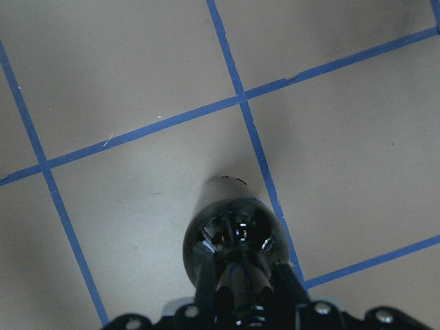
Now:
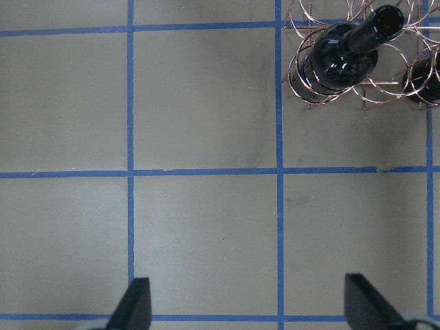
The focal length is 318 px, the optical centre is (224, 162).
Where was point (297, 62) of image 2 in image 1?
out of view
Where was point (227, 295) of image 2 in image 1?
[415, 215]
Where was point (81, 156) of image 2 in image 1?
[164, 96]
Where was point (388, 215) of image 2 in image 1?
out of view
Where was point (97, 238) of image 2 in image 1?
hidden
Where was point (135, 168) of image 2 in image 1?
[246, 89]
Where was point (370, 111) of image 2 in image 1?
out of view
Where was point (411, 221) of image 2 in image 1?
out of view
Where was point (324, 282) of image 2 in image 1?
out of view
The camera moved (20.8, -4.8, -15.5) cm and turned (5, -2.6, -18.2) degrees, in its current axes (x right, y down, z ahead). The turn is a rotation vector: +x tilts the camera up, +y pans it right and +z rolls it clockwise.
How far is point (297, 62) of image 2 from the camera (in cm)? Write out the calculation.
Match in image 1: out of view, so can't triangulate
Estimated depth ≈ 41.1 cm
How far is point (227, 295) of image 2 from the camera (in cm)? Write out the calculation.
Match in image 1: (415, 215)
Lens distortion: small
With the camera's turn undone = (415, 215) rotated by (-5, 2.6, 18.2) degrees = (408, 309)
Parallax in x = 408 - 227 = 181 px
Pixels from centre = 408 - 224 = 184 px
Depth = (focal length × move right - pixels from centre × move ahead) / parallax = (318 × 20.8 - 184 × (-15.5)) / 181 = (6614.4 - (-2852)) / 181 = 9466.4 / 181 = 52.3 cm
